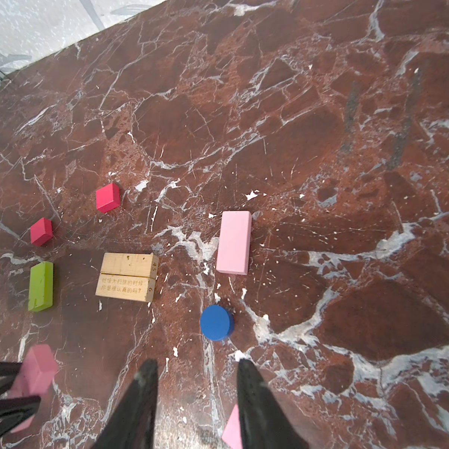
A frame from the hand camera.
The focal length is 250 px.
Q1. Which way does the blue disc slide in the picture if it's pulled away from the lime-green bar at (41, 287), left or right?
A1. right

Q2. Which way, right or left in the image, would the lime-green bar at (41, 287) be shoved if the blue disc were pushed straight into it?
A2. left

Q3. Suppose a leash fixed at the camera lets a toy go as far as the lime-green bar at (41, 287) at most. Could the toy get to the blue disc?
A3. yes

